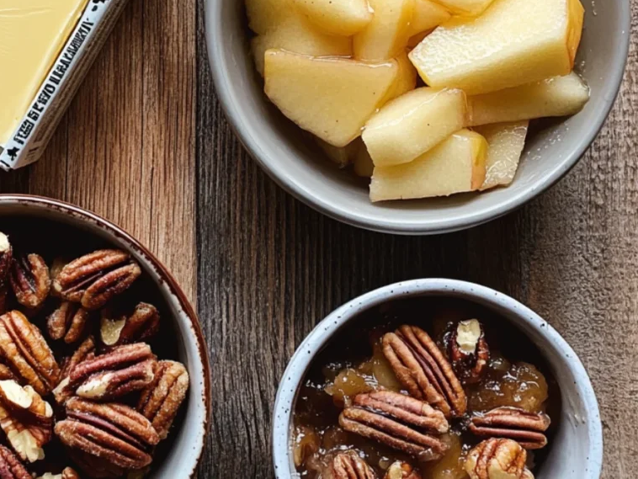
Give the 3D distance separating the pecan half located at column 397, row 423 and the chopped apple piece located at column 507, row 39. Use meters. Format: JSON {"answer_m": 0.116}
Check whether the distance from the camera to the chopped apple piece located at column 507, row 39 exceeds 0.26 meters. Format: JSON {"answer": true}
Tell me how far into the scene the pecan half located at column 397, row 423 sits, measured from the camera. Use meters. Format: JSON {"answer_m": 0.408}
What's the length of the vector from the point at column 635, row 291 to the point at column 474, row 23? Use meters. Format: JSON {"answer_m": 0.112}
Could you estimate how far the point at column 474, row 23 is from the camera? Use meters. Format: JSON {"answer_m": 0.412}
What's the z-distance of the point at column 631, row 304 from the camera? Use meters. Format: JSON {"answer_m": 0.458}
